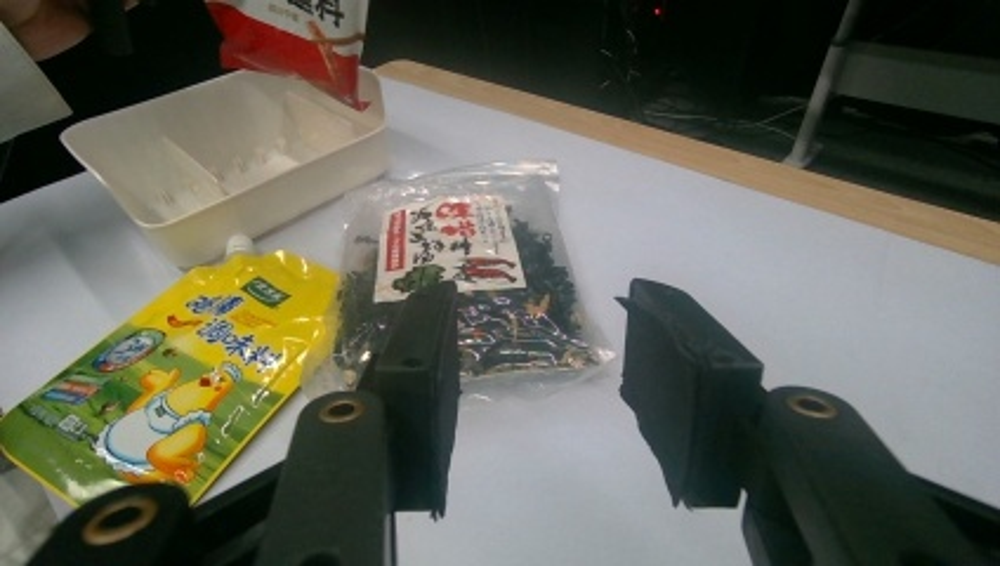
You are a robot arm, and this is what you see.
[request] Which would the camera see as farther away: the packet seen at (147, 416) or the red snack bag seen at (295, 38)?
[reply] red snack bag
[request] How long is the white plastic tray seen at (229, 154)? (Unit: centimeters) Number only.
[reply] 24.7
[request] Quick one: depth of the white plastic tray seen at (229, 154)? (Unit: centimeters) Number only.
[reply] 51.2
[request] what's the real distance the white plastic tray seen at (229, 154) to the red snack bag seen at (295, 38)
(Unit: centimeters) Number only.
[reply] 15.6
